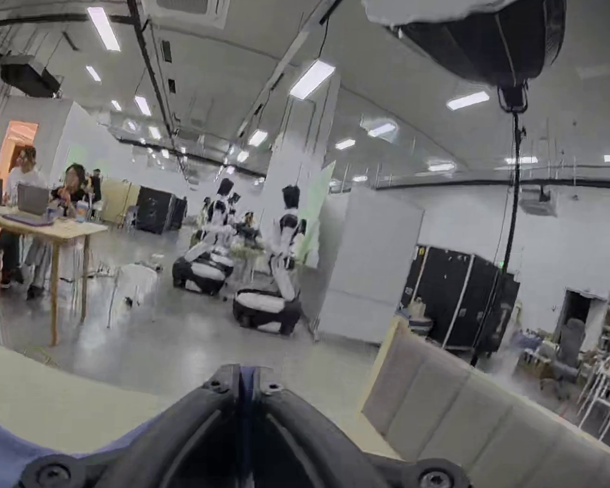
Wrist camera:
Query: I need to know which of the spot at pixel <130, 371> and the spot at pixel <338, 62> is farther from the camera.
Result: the spot at pixel <338, 62>
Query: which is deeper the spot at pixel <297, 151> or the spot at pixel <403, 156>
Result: the spot at pixel <403, 156>
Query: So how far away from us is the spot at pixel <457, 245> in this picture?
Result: 637 centimetres
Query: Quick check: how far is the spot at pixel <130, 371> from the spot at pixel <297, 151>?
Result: 530 centimetres
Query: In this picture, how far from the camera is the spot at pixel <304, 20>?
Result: 373 centimetres
